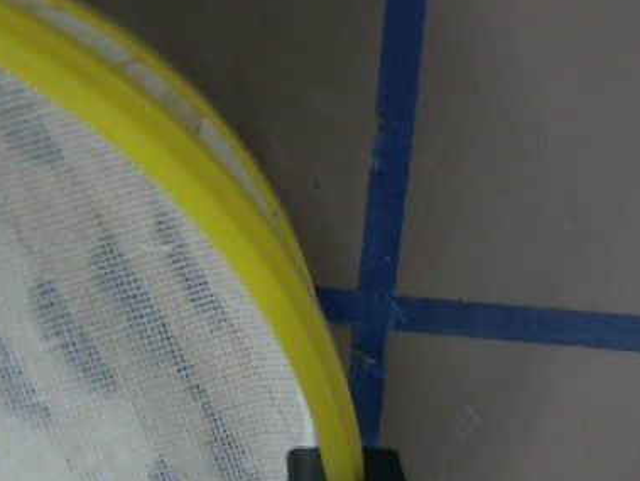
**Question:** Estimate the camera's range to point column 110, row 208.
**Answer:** 15.9 cm

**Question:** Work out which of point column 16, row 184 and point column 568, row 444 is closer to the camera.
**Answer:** point column 16, row 184

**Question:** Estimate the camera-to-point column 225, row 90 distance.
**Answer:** 19.6 cm

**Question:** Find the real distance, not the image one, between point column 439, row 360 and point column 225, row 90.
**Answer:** 9.2 cm

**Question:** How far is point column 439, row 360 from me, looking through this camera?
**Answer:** 21.5 cm

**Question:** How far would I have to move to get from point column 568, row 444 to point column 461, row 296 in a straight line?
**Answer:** 5.3 cm

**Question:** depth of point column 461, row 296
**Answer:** 21.0 cm

